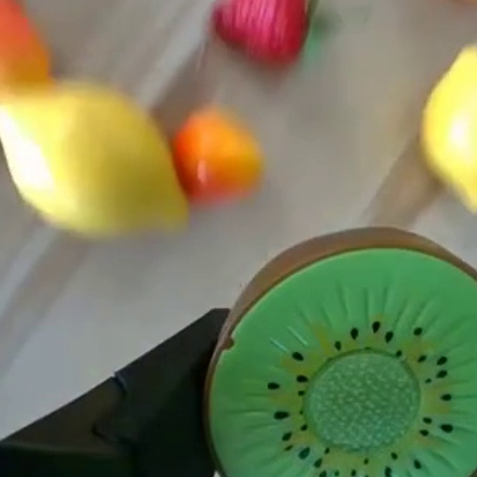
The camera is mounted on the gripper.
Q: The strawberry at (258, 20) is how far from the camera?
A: 17.8 centimeters
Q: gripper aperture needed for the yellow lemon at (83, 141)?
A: 4.4 centimeters
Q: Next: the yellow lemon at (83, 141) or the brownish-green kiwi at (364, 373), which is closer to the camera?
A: The brownish-green kiwi
